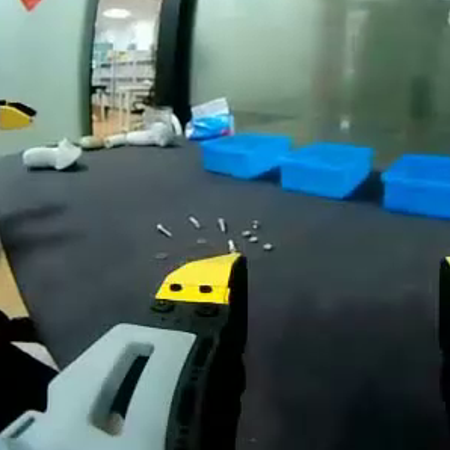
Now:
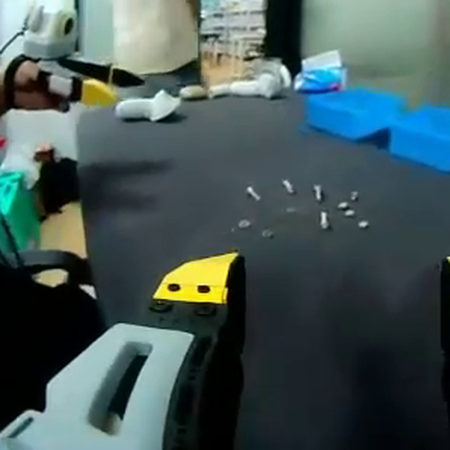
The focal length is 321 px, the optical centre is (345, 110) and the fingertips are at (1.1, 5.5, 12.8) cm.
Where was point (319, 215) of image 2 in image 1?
[227, 243]
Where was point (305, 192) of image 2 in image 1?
[211, 225]
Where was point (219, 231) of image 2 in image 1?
[139, 264]
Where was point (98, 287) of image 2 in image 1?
[39, 327]
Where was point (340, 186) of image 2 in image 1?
[241, 217]
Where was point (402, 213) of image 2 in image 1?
[304, 235]
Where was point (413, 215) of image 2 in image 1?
[312, 235]
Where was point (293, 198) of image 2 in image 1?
[201, 231]
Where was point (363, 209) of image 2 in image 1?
[265, 234]
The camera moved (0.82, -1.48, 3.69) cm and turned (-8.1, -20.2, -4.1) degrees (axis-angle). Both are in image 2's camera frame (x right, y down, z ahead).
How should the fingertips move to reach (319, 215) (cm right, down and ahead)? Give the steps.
Match in image 1: (227, 243)
Lens distortion: too large to triangulate
Estimated depth ≈ 30.7 cm
Right of the camera ≈ -2.6 cm
Down from the camera ≈ 10.5 cm
From the fingertips = (right, down, depth) - fingertips = (-2.6, 10.5, 30.7) - (1.1, 5.5, 12.8) = (-3.7, 5.0, 17.9) cm
If I closed now, would that point be between the fingertips? no
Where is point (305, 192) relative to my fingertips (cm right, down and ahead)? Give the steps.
Match in image 1: (211, 225)
Lens distortion: too large to triangulate
Estimated depth ≈ 34.8 cm
Right of the camera ≈ -4.4 cm
Down from the camera ≈ 9.2 cm
From the fingertips = (right, down, depth) - fingertips = (-4.4, 9.2, 34.8) - (1.1, 5.5, 12.8) = (-5.5, 3.7, 22.0) cm
If I closed now, would that point be between the fingertips? no
